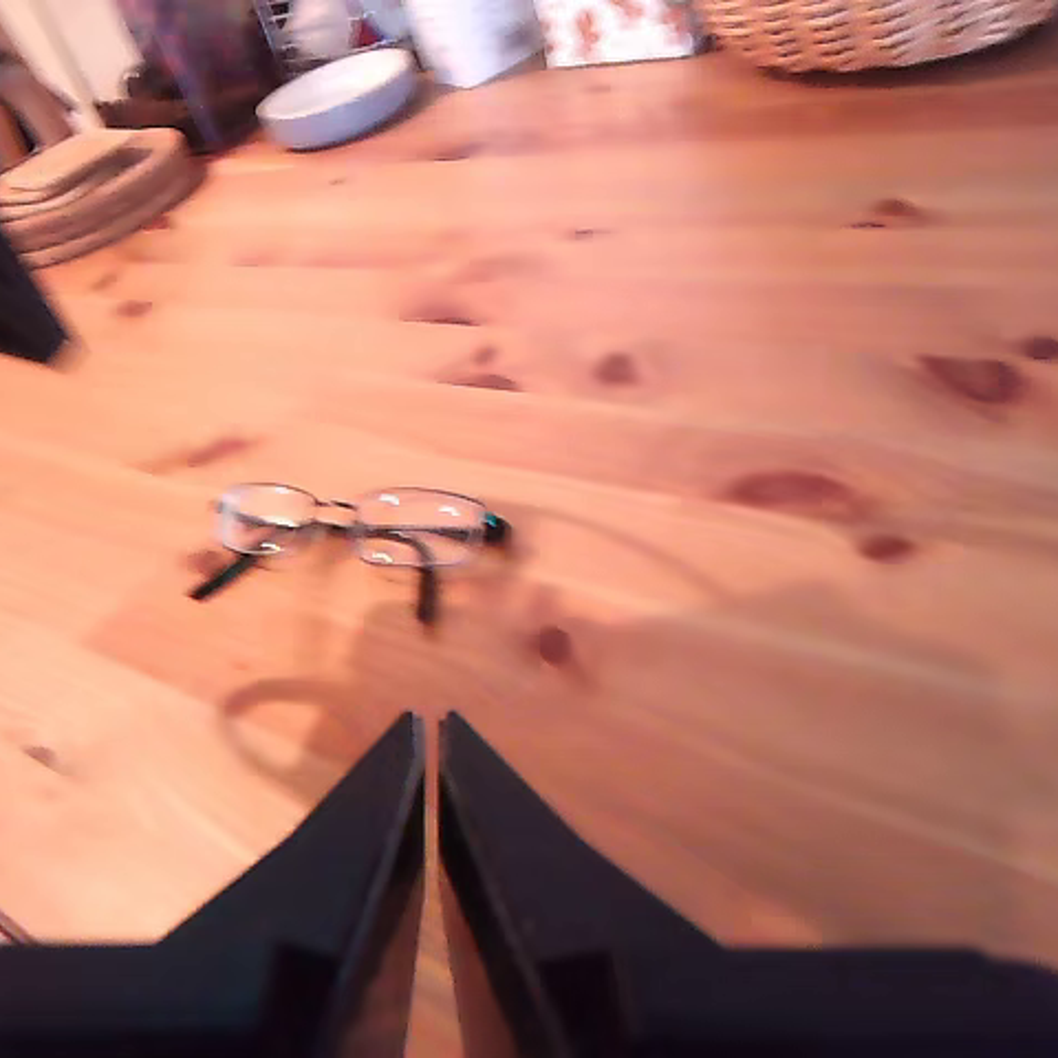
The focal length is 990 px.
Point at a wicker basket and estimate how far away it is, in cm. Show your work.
Location: (787, 34)
Opposite edges: (717, 35), (1012, 35)
Apparent size = 1012 - 717 = 295 px
Actual size ~ 15.6 cm
Depth = focal length * actual size / apparent size = 990 * 15.6 / 295 = 52.4 cm
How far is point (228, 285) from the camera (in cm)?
63.1
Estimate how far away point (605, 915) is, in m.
0.082
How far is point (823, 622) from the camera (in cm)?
28.4
